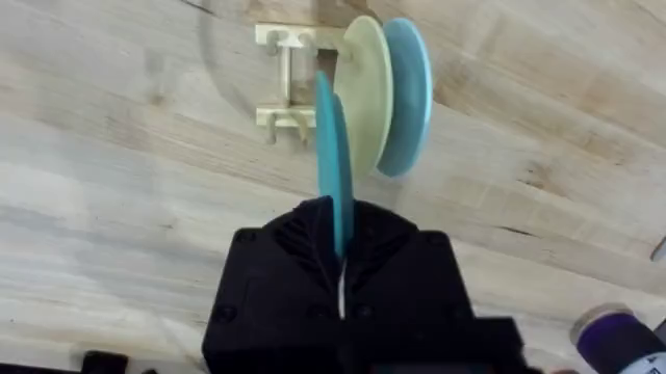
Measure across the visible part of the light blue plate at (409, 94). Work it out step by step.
Real size: about 10.1 cm
Edges: (402, 173), (409, 21)
Apparent size = sqrt((409 - 402)^2 + (173 - 21)^2) = 152 px
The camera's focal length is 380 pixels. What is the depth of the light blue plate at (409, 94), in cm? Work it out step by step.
Distance from the camera = focal length * real size / apparent size = 380 * 10.1 / 152 = 25.2 cm
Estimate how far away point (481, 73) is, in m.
0.351
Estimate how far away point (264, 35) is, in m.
0.298
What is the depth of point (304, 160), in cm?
36.8
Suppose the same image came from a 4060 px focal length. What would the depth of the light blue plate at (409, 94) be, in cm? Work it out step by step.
Distance from the camera = focal length * real size / apparent size = 4060 * 10.1 / 152 = 269.8 cm
